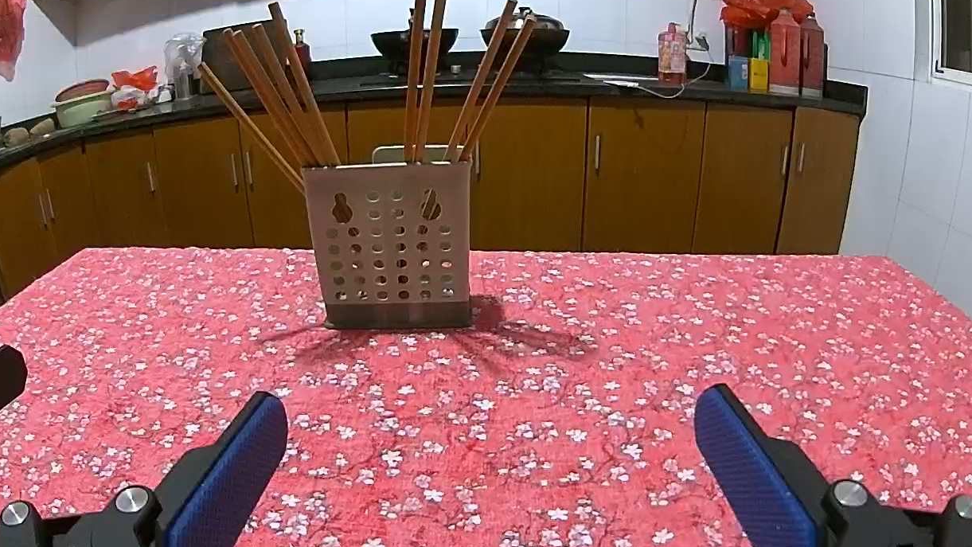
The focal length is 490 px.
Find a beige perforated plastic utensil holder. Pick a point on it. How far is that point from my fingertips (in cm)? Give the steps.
Where the fingertips would meet: pixel (496, 387), depth ≈ 12.9 cm
Beige perforated plastic utensil holder: pixel (388, 228), depth ≈ 37.8 cm
Forward = object depth - fingertip depth = 37.8 - 12.9 = 24.9 cm
Right of the fingertips ≈ -8.2 cm
Down from the fingertips ≈ -5.5 cm
Straight-line distance = √(forward² + right² + down²) = √(24.9² + (-8.2)² + (-5.5)²) = 26.8 cm
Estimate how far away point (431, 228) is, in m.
0.38
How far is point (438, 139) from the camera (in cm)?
148.8
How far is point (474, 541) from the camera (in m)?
0.22
